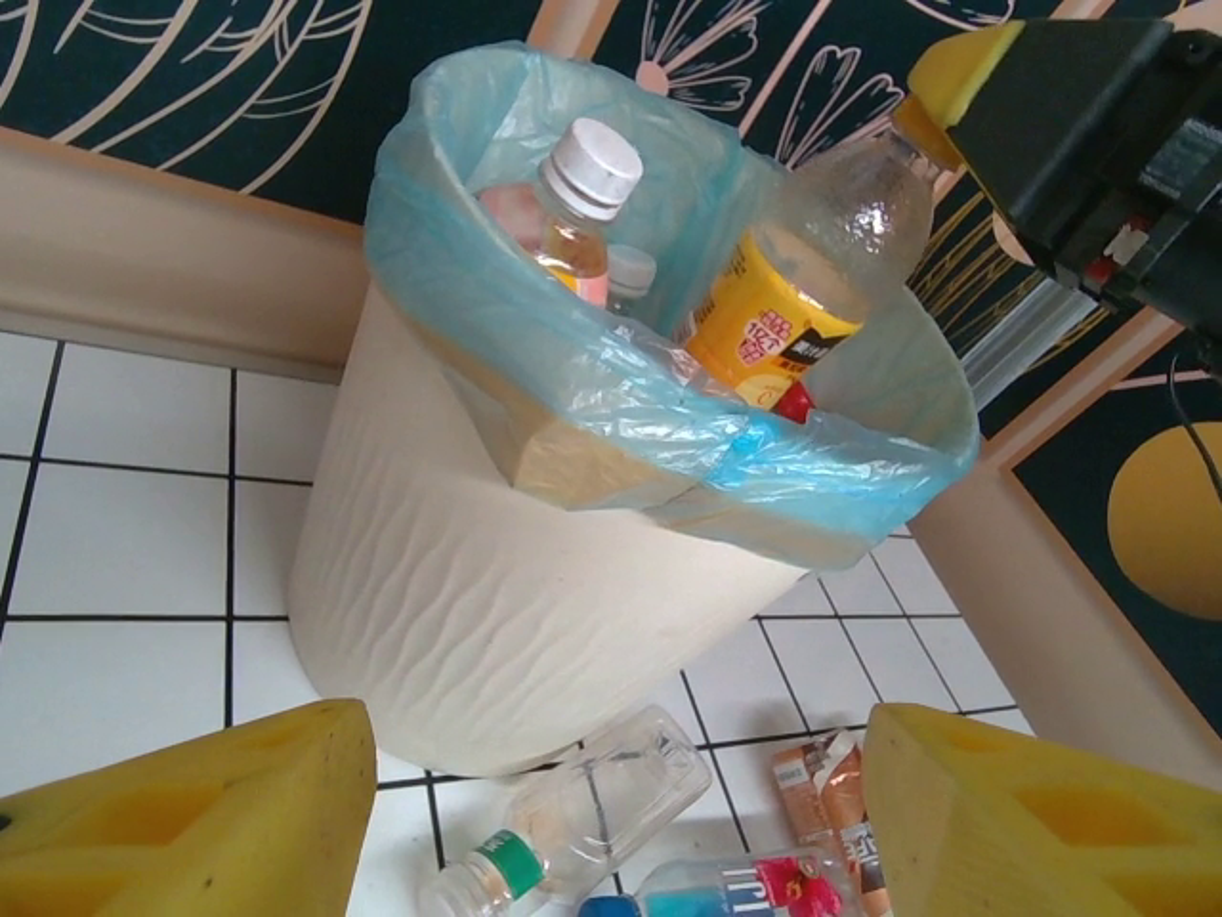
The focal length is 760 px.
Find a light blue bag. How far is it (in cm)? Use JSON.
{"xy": [808, 495], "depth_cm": 22.7}
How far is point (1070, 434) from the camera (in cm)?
78.4
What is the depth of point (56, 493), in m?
0.411
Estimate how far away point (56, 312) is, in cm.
49.5
